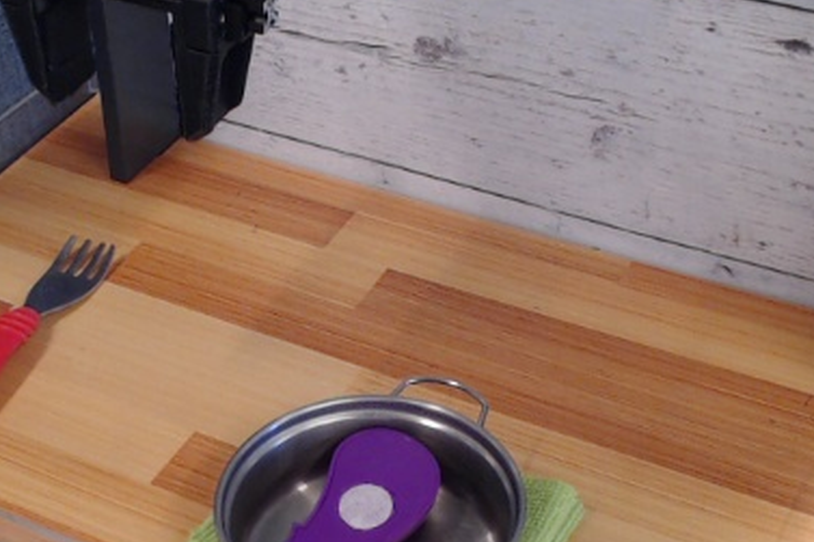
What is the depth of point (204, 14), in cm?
38.5
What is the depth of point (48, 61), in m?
0.428
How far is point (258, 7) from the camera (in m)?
0.387
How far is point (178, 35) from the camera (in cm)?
39.4
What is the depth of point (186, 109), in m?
0.413
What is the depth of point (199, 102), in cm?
40.9
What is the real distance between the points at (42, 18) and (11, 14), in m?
0.010
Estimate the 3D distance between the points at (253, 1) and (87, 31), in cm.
8.2
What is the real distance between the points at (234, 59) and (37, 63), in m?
0.065
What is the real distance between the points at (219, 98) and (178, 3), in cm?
4.2
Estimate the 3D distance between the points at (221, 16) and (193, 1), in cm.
1.0
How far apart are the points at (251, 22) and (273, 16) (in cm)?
0.9
